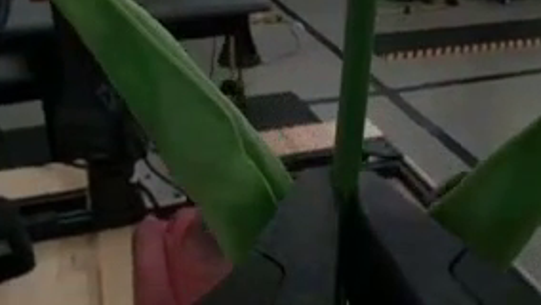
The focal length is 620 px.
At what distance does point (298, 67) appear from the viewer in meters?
3.346

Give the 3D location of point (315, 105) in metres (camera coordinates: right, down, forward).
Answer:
(0.211, -0.221, 2.911)

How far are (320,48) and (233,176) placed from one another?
11.556 ft

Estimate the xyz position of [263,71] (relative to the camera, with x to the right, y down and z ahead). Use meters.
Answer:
(-0.034, -0.435, 3.308)

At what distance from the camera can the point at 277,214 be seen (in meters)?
0.087

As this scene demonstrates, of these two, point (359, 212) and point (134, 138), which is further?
point (134, 138)

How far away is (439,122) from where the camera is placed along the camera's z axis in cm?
272.8

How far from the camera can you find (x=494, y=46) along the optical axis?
11.516ft

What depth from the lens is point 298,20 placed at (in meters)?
4.046

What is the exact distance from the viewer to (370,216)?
8.6 centimetres

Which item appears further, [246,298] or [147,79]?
[147,79]

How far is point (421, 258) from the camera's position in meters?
0.073

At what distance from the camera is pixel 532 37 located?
361.9cm

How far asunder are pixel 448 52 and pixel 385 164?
2.851 metres

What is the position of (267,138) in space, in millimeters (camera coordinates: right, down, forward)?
(-4, -22, 902)

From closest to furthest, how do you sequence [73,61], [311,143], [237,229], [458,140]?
[237,229], [73,61], [311,143], [458,140]

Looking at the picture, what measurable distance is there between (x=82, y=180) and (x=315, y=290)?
770 millimetres

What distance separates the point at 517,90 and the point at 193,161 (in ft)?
10.269

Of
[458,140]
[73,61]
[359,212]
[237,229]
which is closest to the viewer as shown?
[359,212]

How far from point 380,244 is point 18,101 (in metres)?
1.041

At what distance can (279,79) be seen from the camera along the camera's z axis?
10.491ft

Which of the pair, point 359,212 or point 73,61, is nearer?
point 359,212

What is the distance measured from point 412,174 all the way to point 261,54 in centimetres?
281.8
